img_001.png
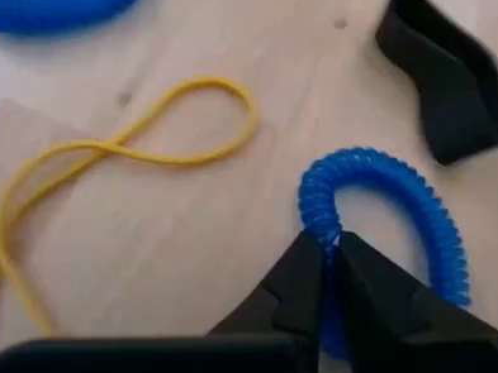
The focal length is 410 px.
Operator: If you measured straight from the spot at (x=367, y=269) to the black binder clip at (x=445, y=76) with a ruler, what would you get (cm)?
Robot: 6.7 centimetres
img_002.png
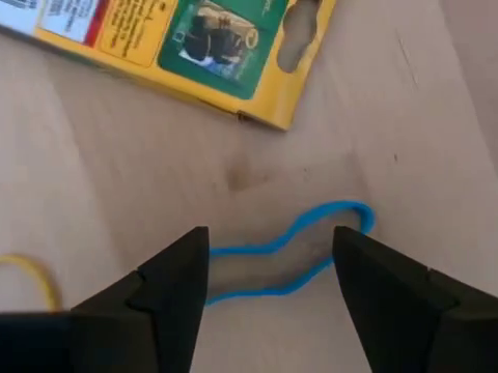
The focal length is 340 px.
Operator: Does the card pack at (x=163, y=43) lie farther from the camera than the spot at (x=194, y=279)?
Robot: yes
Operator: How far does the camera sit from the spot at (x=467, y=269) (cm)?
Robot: 12.6 centimetres
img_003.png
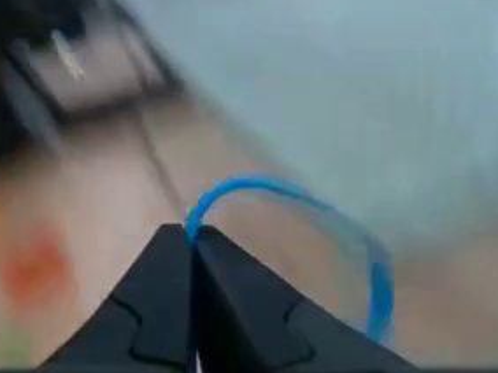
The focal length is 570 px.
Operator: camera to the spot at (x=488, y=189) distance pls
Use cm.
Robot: 25.6 centimetres
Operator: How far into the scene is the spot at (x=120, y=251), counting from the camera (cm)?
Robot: 45.0 centimetres
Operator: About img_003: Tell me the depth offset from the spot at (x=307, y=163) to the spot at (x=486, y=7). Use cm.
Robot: 12.4 centimetres
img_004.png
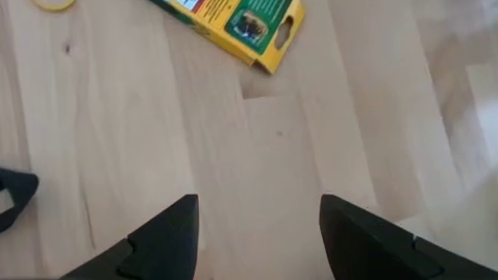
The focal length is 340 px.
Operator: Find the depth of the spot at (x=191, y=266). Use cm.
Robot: 9.0 centimetres
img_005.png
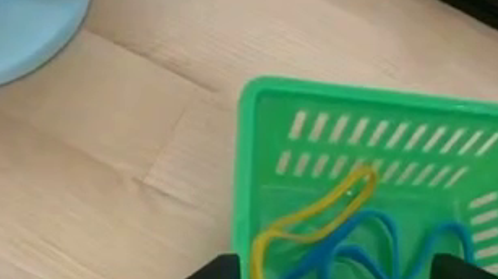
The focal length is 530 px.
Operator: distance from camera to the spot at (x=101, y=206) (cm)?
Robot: 19.9 centimetres
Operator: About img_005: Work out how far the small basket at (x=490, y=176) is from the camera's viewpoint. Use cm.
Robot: 19.4 centimetres
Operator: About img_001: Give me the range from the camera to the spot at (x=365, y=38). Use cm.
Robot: 13.3 centimetres
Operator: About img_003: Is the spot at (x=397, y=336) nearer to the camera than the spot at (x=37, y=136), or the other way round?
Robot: the spot at (x=397, y=336)
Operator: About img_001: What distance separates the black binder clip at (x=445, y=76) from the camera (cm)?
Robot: 11.3 centimetres
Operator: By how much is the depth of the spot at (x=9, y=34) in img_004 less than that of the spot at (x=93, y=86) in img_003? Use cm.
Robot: 43.9 centimetres
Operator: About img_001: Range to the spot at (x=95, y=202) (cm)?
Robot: 11.4 centimetres
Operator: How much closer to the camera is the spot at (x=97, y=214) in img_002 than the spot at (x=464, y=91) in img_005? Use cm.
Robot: 12.0 centimetres
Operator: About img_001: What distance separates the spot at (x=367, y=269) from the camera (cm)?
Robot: 8.1 centimetres
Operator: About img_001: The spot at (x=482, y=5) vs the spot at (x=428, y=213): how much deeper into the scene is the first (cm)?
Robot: 3.3 centimetres
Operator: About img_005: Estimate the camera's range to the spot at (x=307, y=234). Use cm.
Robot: 20.0 centimetres
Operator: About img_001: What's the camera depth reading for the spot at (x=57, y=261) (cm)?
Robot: 10.8 centimetres
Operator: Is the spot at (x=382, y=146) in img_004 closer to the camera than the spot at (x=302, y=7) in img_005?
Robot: no
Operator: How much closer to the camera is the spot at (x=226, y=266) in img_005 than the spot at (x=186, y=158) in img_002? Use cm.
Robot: 2.6 centimetres
